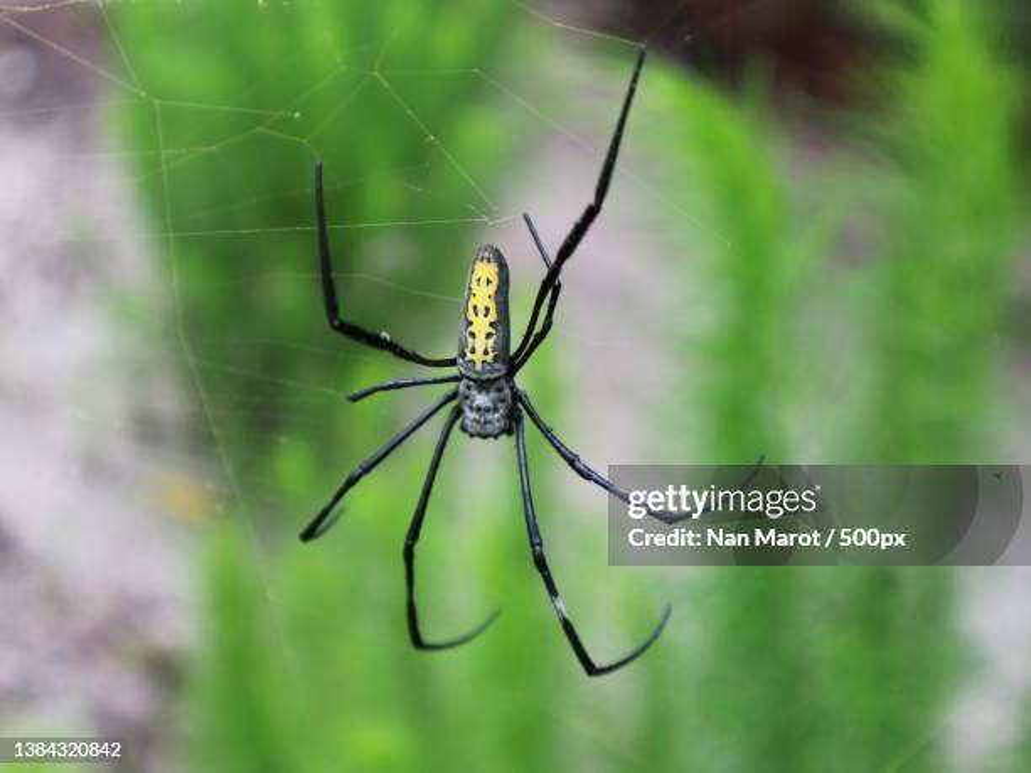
- At what distance from the camera does the black spider located at 484,391 appear?
(a) 540 millimetres
(b) 301 millimetres
(c) 168 millimetres
- b
- What does the black spider located at 484,391 measure lengthwise?
(a) 194 millimetres
(b) 692 millimetres
(c) 367 millimetres
(d) 103 millimetres
- d
